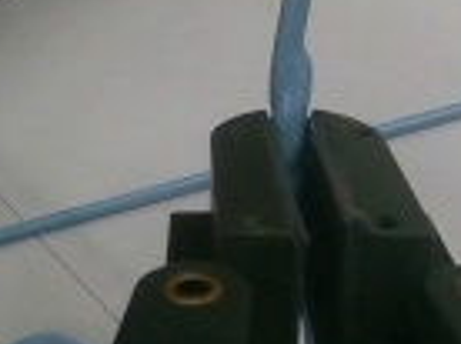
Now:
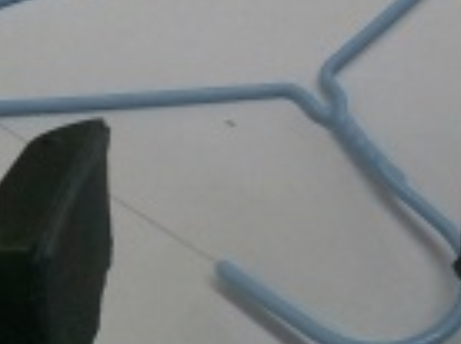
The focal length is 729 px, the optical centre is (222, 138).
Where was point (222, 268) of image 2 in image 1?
out of view
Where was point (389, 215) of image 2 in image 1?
out of view
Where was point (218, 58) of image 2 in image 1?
out of view
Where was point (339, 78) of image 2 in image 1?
out of view
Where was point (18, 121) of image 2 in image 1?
out of view
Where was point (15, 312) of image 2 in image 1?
on the gripper
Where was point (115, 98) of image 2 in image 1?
out of view
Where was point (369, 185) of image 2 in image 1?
out of view
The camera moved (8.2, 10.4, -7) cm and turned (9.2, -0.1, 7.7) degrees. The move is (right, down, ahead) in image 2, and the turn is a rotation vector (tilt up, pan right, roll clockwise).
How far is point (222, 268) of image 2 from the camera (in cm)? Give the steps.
Same point in image 1: out of view, so can't triangulate
Depth ~ 19.3 cm
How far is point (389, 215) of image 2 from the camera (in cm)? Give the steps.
Same point in image 1: out of view, so can't triangulate
Depth ~ 20.2 cm
